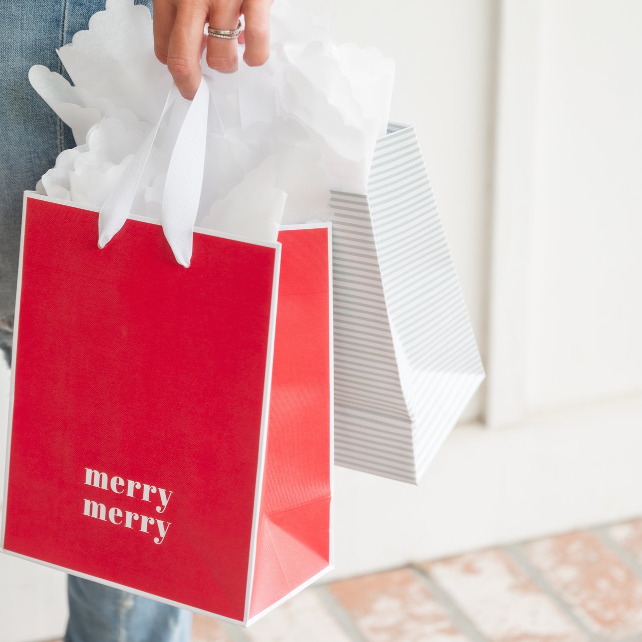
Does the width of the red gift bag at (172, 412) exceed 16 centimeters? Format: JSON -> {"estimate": true}
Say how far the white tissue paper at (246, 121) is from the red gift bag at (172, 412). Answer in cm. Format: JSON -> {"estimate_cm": 19.7}
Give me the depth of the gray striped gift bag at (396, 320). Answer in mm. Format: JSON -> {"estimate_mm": 861}
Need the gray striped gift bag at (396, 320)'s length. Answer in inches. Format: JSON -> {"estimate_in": 9.8}
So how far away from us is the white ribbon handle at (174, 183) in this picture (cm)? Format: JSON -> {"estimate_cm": 77.5}
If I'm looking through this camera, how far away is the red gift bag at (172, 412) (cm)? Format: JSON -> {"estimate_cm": 80.2}
